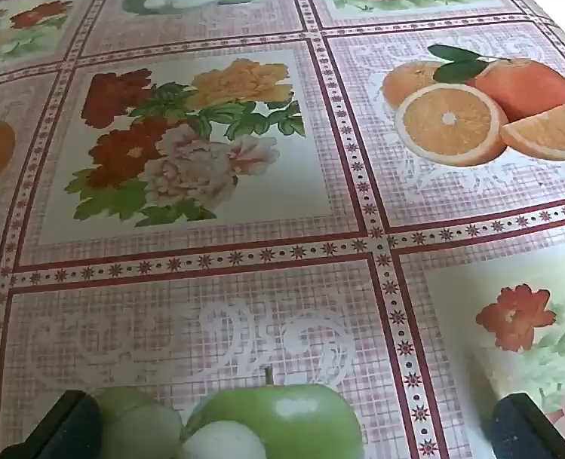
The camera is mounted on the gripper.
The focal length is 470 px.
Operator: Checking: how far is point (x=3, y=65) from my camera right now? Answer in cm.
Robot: 20.9 cm
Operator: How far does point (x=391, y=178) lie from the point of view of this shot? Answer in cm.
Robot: 15.2 cm
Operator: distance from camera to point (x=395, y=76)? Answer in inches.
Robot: 7.2 in
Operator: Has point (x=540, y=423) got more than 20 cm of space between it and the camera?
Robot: no
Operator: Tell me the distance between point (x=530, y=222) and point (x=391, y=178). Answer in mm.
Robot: 49 mm
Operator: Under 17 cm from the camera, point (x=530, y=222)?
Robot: yes
